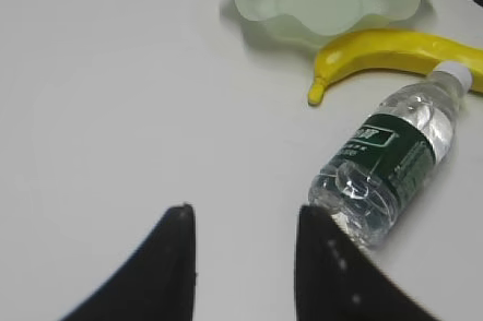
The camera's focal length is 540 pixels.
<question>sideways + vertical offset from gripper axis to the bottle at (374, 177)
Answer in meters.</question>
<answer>right by 0.088 / down by 0.097</answer>
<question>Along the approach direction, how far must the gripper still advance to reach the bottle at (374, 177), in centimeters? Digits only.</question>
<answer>20.9</answer>
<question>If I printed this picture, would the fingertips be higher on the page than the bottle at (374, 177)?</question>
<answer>no</answer>
